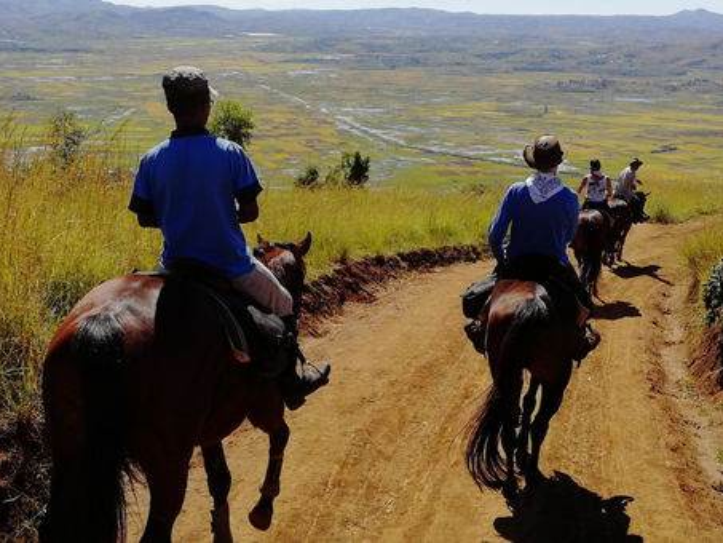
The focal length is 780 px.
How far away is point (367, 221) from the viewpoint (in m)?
14.1

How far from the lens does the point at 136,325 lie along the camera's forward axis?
11.6 ft

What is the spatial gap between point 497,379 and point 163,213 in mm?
2650

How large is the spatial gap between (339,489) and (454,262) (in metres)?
9.43

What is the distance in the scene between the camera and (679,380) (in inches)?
354

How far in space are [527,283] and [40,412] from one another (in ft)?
11.5

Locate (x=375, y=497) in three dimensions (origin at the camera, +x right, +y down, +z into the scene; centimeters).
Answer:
(11, 165, 571)

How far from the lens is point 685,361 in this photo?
9626 mm

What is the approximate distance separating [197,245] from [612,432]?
4.61 m

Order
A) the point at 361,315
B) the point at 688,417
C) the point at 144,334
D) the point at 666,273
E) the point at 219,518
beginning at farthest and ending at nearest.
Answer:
the point at 666,273, the point at 361,315, the point at 688,417, the point at 219,518, the point at 144,334

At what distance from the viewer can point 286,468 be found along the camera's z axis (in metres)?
6.03

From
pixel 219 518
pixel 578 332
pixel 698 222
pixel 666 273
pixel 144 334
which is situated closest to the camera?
pixel 144 334

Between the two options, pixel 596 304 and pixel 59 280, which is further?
pixel 596 304

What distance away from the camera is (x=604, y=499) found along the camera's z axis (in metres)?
5.93

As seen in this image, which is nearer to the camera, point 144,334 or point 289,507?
point 144,334

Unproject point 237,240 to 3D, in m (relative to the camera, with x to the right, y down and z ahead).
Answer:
(-0.68, -0.17, 4.31)

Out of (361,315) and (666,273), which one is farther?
(666,273)

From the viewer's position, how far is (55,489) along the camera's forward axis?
339 centimetres

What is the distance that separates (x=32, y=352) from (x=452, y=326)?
581 centimetres

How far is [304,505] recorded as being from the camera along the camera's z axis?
550cm

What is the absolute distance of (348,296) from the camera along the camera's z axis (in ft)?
37.1

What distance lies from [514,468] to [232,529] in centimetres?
237

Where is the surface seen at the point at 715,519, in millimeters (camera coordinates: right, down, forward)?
(2609, 1827, 5721)
